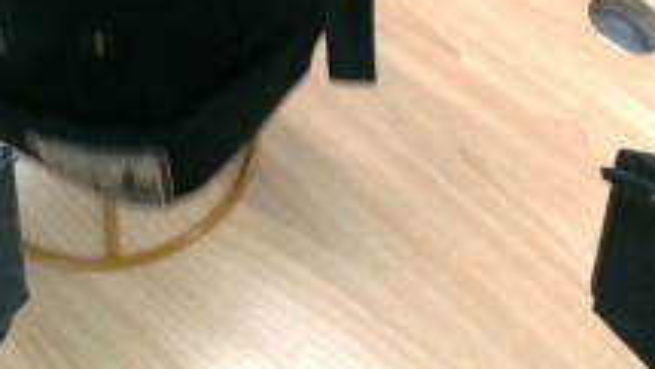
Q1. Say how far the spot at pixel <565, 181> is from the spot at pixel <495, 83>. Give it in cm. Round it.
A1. 7 centimetres

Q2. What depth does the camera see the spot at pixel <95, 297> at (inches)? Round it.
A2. 11 inches

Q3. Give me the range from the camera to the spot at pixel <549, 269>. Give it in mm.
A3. 339 millimetres

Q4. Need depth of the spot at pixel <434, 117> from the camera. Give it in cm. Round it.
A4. 36 centimetres

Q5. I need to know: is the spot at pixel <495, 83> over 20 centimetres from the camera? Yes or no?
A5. Yes

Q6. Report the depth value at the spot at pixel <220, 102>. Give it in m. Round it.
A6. 0.16 metres

